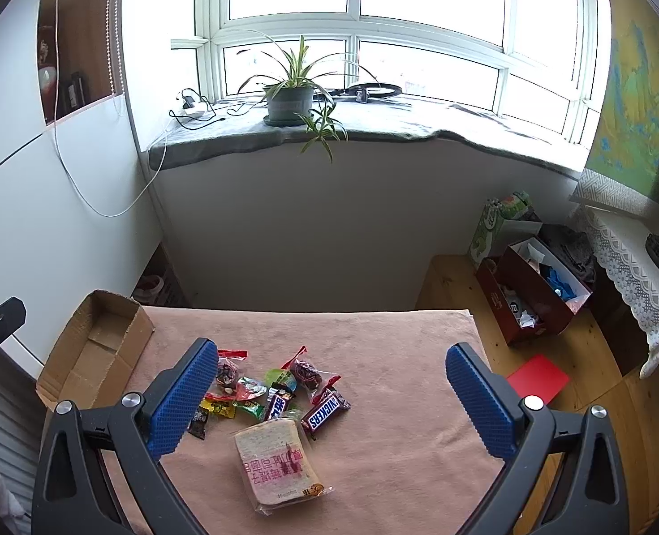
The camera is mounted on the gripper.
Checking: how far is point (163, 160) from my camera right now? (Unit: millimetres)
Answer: 656 mm
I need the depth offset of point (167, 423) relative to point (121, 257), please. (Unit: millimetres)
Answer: -540 mm
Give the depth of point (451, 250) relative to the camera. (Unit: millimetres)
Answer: 937 mm
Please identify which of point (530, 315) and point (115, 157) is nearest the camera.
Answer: point (115, 157)
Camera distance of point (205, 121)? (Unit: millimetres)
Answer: 790 mm
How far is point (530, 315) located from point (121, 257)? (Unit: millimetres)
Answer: 1174 mm
